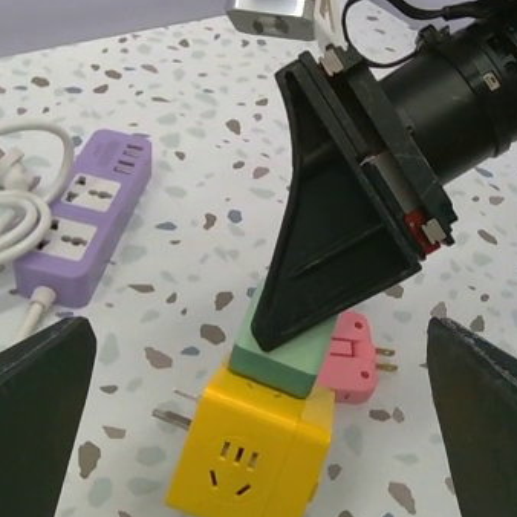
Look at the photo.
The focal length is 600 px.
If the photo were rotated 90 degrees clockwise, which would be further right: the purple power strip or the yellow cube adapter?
The purple power strip
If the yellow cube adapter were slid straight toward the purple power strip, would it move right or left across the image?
Left
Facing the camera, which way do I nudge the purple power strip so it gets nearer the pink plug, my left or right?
Left
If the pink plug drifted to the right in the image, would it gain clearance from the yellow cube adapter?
Yes
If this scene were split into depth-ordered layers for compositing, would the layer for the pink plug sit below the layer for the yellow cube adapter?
Yes
